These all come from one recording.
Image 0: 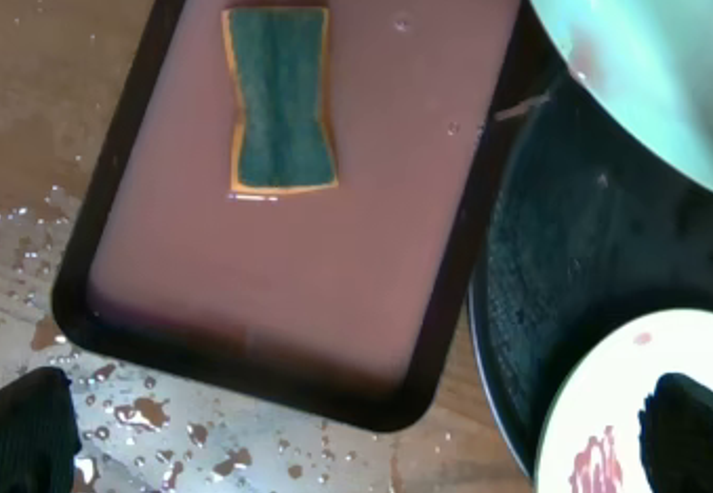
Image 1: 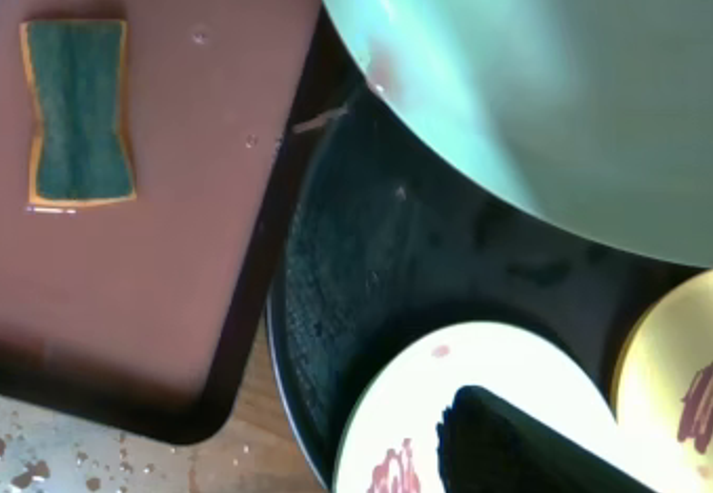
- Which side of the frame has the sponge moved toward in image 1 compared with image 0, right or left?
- Left
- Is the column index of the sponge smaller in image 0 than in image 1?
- No
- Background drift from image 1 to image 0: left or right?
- Right
